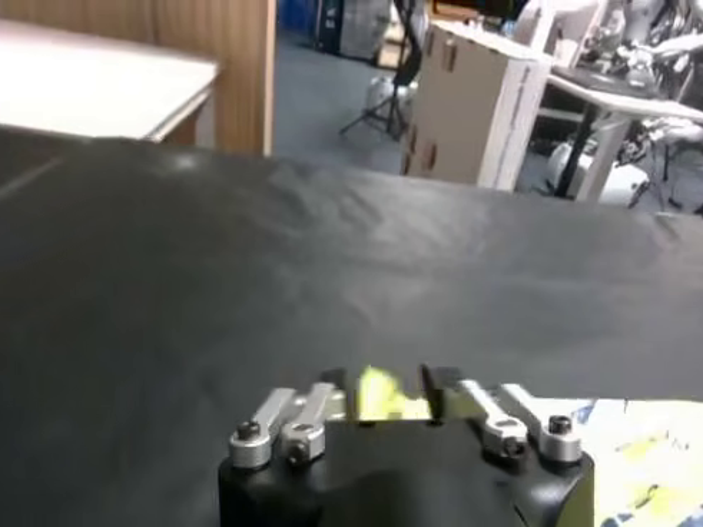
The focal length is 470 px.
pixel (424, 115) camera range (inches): 64
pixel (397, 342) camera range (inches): 12
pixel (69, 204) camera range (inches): 16
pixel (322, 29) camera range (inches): 243
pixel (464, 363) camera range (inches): 12
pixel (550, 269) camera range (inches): 16
